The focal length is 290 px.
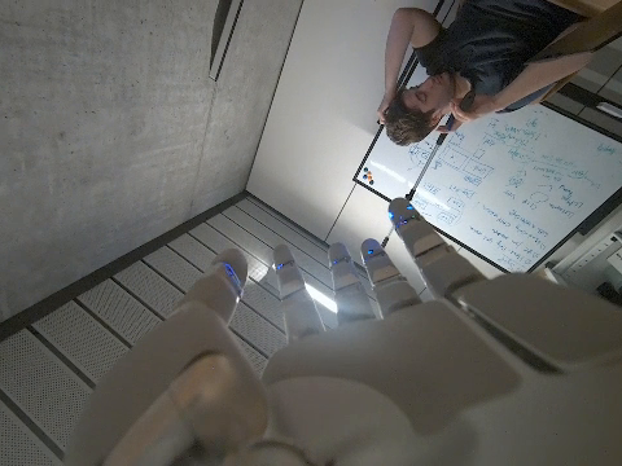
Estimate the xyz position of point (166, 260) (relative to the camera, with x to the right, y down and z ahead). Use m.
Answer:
(-0.892, 0.158, 1.666)

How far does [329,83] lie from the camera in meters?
2.172

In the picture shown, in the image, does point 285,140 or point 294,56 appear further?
point 285,140

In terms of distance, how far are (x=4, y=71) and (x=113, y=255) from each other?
3.102ft

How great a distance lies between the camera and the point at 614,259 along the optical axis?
1763 mm

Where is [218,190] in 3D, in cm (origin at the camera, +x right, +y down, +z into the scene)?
(-75.5, -30.8, 225.5)

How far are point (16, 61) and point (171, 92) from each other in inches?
25.05

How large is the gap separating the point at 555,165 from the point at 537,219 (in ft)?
0.907

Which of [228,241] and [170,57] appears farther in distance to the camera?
[228,241]

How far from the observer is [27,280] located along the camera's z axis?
107.5 cm

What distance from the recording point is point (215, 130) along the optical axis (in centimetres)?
183.0

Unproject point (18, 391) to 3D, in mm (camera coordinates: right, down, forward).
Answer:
(-1124, 561, 956)

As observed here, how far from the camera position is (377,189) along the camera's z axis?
2050 mm

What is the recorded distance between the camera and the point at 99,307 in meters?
1.282

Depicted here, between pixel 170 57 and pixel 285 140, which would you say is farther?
pixel 285 140

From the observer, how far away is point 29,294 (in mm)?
1111

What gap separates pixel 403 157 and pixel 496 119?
48.3 centimetres

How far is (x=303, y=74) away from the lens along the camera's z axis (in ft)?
7.257

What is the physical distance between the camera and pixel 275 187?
8.548 ft

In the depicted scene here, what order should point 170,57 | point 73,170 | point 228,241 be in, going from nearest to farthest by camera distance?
point 73,170 < point 170,57 < point 228,241

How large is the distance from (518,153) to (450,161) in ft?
1.046

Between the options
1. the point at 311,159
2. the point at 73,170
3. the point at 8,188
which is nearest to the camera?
the point at 8,188

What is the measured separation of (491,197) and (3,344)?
2.516 m
